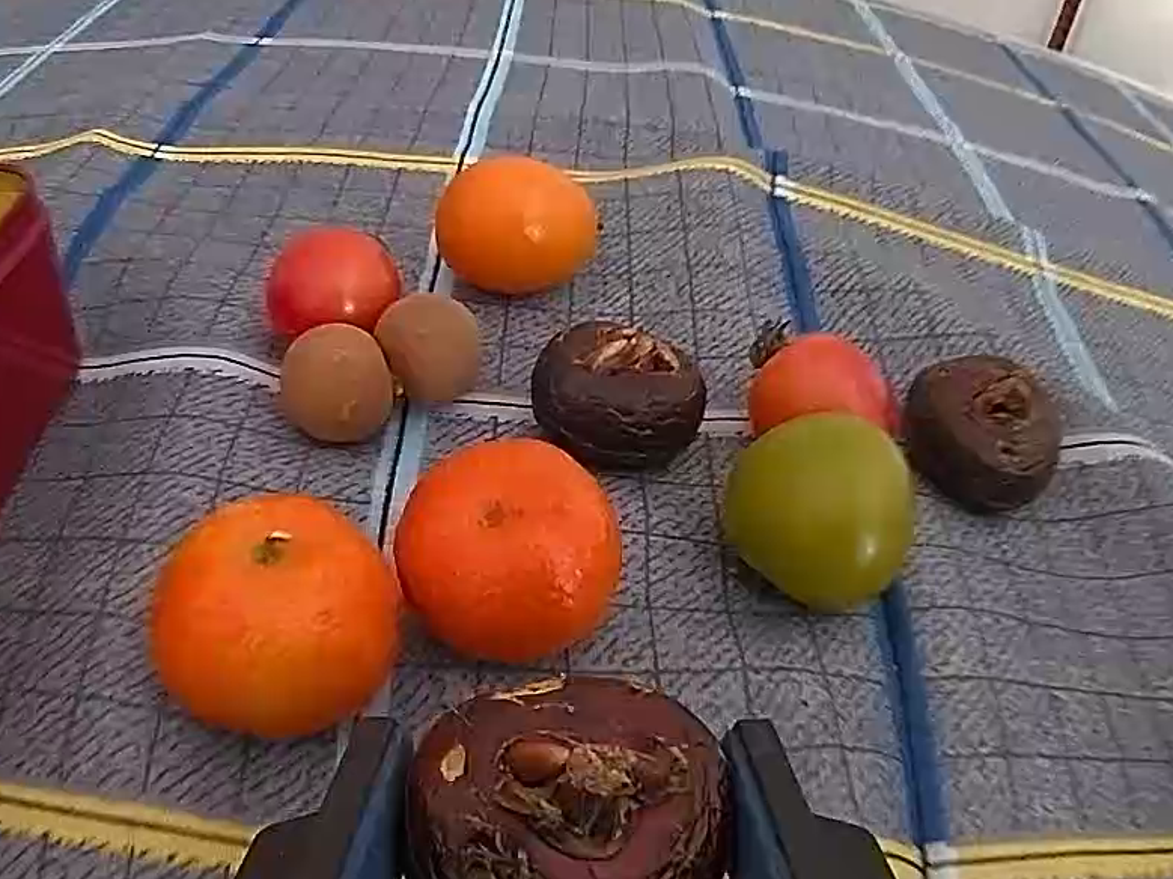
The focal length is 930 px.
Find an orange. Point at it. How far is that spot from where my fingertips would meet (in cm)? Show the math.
Where the fingertips would meet: at (565, 750), depth: about 13.1 cm
Orange: at (276, 602), depth: about 13.2 cm
Ahead = object depth - fingertip depth = 13.2 - 13.1 = 0.1 cm
Right of the fingertips: about -4.3 cm
Down from the fingertips: about -2.1 cm
Straight-line distance = sqrt(ahead^2 + right^2 + down^2) = sqrt(0.1^2 + (-4.3)^2 + (-2.1)^2) = 4.8 cm
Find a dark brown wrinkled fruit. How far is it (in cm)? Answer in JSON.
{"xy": [569, 819], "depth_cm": 9.6}
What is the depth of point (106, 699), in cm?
14.9
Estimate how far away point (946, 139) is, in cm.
36.8
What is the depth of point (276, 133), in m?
0.288
